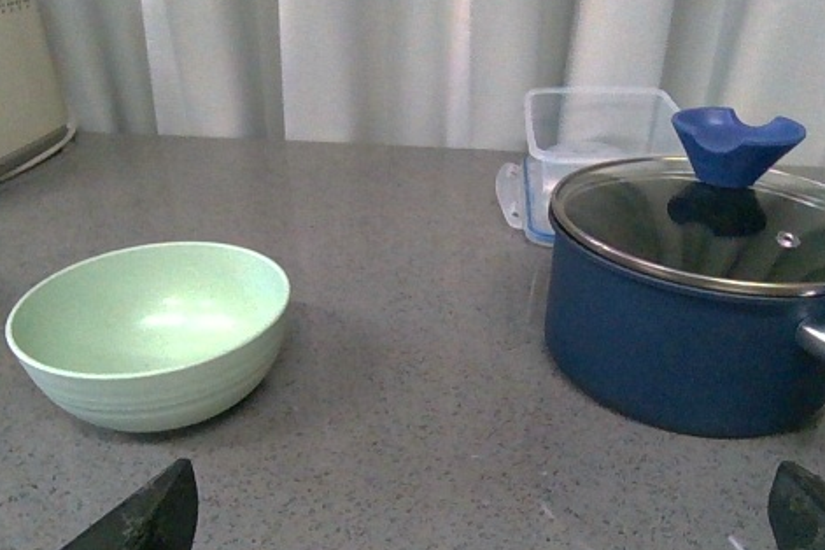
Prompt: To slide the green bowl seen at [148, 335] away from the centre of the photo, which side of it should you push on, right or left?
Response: Right.

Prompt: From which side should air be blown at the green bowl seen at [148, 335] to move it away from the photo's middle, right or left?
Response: Right.

